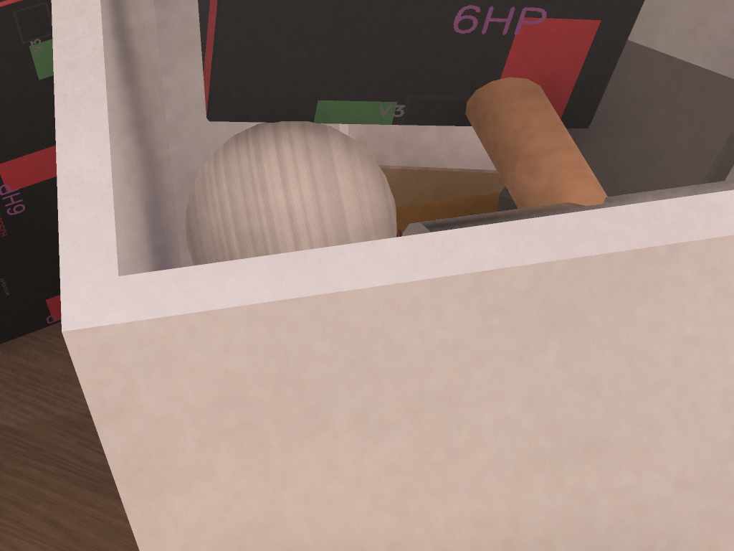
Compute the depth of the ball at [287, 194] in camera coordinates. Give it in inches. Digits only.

14.9

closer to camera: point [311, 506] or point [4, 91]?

point [311, 506]

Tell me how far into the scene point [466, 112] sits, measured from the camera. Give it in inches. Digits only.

16.0

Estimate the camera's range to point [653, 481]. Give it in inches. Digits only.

15.4

